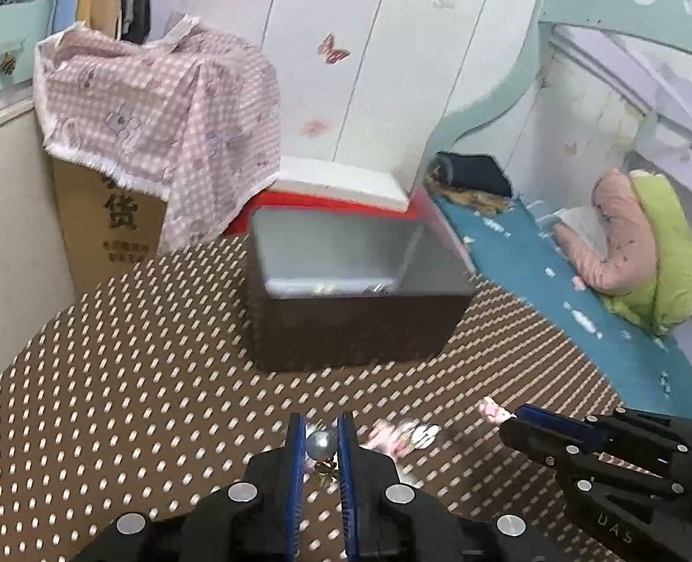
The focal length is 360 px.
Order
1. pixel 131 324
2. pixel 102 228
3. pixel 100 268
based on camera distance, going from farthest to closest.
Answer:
1. pixel 100 268
2. pixel 102 228
3. pixel 131 324

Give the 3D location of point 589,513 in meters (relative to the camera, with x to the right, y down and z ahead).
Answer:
(0.104, 0.090, 0.102)

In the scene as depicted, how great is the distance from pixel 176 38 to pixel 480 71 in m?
1.210

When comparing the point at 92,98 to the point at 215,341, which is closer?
the point at 215,341

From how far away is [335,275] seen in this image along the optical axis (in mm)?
312

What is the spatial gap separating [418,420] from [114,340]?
21.5 cm

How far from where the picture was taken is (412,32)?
121.9 cm

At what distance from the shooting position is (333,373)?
0.239m

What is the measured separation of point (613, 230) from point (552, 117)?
64.8cm

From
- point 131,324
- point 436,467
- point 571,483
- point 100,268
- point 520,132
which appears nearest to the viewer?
point 571,483

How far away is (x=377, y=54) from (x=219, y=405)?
149.5cm

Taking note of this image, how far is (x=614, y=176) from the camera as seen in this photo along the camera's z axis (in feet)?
3.950

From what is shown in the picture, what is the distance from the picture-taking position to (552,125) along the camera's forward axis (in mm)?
1458

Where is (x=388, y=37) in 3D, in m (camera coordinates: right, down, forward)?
(0.184, -0.998, 1.233)

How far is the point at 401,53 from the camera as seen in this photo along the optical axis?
4.188 ft

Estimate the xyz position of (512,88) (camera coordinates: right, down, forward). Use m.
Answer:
(0.740, -0.880, 1.341)

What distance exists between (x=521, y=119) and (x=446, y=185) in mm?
577

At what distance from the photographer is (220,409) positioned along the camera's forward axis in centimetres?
19.5

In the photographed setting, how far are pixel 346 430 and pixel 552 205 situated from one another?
6.304 ft

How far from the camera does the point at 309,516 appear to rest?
0.517ft

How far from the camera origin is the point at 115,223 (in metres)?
0.838

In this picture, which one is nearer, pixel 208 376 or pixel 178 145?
pixel 208 376
